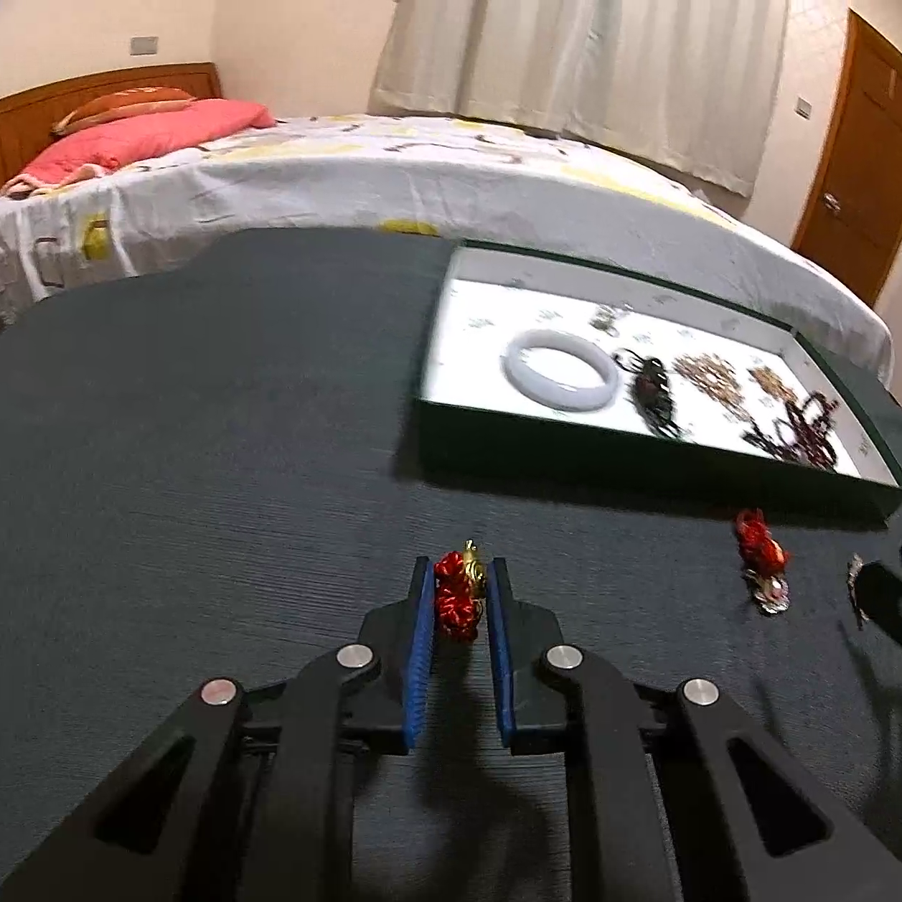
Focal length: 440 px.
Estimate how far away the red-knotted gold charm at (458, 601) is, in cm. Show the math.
Real span ~ 2.4 cm
Opposite edges: (458, 551), (458, 640)
Span in pixels = 640 - 551 = 89 px
Distance = focal length * real span / span in pixels = 440 * 2.4 / 89 = 11.9 cm
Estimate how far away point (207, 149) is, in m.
0.678
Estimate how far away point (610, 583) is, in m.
0.160
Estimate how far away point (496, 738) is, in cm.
11.6
